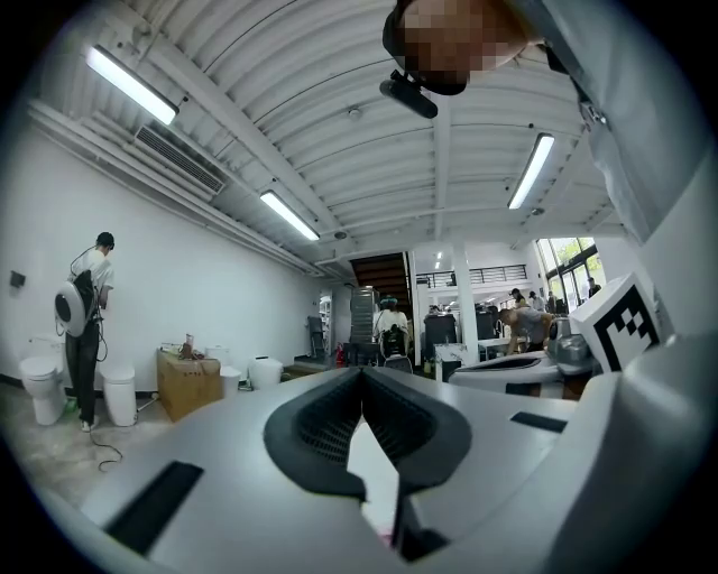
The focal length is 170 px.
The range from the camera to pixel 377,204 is two hundred forty-five centimetres.
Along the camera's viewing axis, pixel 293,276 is three hundred ninety-nine centimetres out.
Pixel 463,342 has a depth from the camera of two hundred fifty centimetres.
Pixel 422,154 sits one hundred fifty-five centimetres from the camera.
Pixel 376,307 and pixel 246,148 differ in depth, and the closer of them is pixel 246,148.
